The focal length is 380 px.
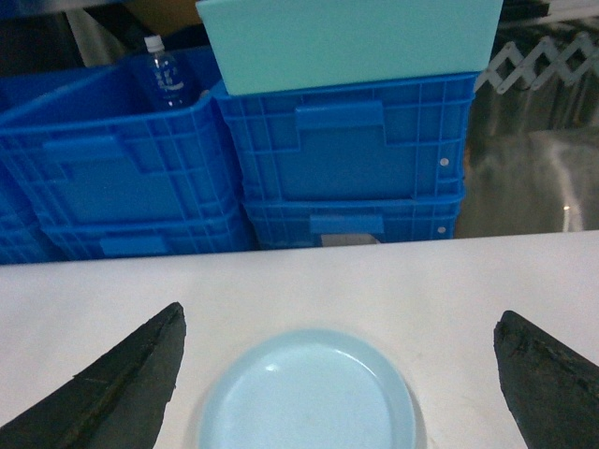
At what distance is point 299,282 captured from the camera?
0.478 m

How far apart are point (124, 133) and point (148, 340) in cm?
44.2

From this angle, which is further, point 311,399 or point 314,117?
point 314,117

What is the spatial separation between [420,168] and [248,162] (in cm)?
22.8

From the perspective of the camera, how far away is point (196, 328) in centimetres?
43.6

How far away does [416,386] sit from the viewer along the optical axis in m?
0.338

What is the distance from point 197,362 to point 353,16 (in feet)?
1.289

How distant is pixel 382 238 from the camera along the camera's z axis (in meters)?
0.552

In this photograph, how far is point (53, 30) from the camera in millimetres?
1067

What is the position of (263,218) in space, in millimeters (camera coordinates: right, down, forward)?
(-60, -23, 558)

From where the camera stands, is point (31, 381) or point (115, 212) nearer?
point (31, 381)

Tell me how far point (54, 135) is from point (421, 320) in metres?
0.491

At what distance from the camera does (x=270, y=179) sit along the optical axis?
0.521 m

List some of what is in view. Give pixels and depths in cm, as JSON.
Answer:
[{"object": "blue tray", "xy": [309, 398], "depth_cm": 34.4}]

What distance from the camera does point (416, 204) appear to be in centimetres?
50.4

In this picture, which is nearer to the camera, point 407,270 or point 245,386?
point 245,386

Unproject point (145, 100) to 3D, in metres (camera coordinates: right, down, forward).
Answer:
(-0.354, -0.299, 0.836)

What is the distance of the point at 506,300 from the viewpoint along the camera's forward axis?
41.2 cm
